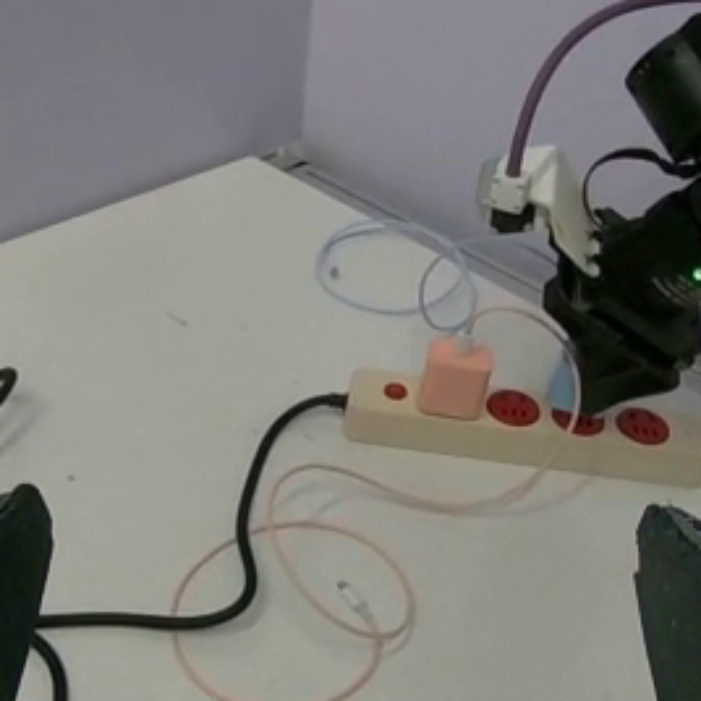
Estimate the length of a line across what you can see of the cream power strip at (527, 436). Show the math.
Actual span ≈ 4.7 cm
Edges: (523, 464), (533, 396)
Span in the image = √((533 - 523)² + (464 - 396)²) = 69 px
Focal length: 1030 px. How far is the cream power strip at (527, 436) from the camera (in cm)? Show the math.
Distance = focal length · actual span / span in the image = 1030 · 4.7 / 69 = 70.2 cm
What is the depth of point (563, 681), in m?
0.558
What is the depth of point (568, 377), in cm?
69.7
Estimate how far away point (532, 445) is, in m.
0.691
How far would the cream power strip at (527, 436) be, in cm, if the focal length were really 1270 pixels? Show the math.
Distance = focal length · actual span / span in the image = 1270 · 4.7 / 69 = 86.5 cm
